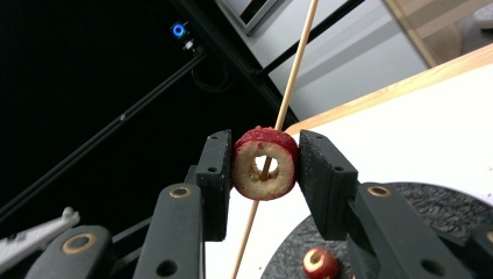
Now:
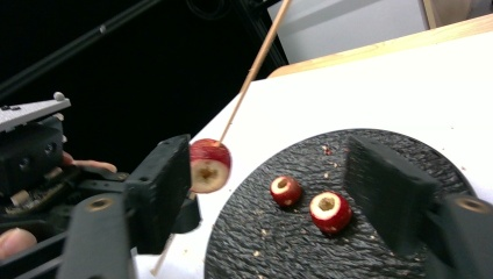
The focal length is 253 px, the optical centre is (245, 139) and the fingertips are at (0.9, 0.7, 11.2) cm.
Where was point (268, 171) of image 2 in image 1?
[297, 243]
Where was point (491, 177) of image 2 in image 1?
out of view
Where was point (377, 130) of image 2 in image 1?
[406, 183]
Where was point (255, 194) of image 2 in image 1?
[287, 272]
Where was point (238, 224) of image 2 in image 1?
out of view
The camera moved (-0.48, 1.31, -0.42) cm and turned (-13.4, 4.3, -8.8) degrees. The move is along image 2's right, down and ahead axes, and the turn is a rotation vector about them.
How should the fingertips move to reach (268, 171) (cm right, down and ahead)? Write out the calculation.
In image 1: (297, 243)
Lens distortion: small
Without the rotation = (297, 243) rotated by (13.4, -4.3, 8.8) degrees = (264, 183)
Disparity in y = 183 − 171 = 12 px
Pixels from centre = 183 − 139 = 44 px
Depth = (focal length × move down − pixels from centre × move ahead) / disparity = (253 × 1.31 − 44 × (-0.42)) / 12 = (331.43 − (-18.48)) / 12 = 349.91 / 12 = 29.2 cm
Right of the camera = (x − centre x) × depth / focal length = (268 − 245) × 29.2 / 253 = 2.7 cm
Down from the camera = (y − centre y) × depth / focal length = (171 − 139) × 29.2 / 253 = 3.7 cm
From the fingertips = (right, down, depth) − fingertips = (2.7, 3.7, 29.2) − (0.9, 0.7, 11.2) = (1.8, 3.0, 18.0) cm
Between the fingers? no
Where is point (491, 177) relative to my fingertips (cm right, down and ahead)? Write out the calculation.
In image 1: out of view, so can't triangulate
Estimated depth ≈ 17.1 cm
Right of the camera = (x − centre x) × depth / focal length = (491 − 245) × 17.1 / 253 = 16.6 cm
Down from the camera = (y − centre y) × depth / focal length = (177 − 139) × 17.1 / 253 = 2.6 cm
From the fingertips = (right, down, depth) − fingertips = (16.6, 2.6, 17.1) − (0.9, 0.7, 11.2) = (15.7, 1.9, 5.9) cm
Between the fingers? no
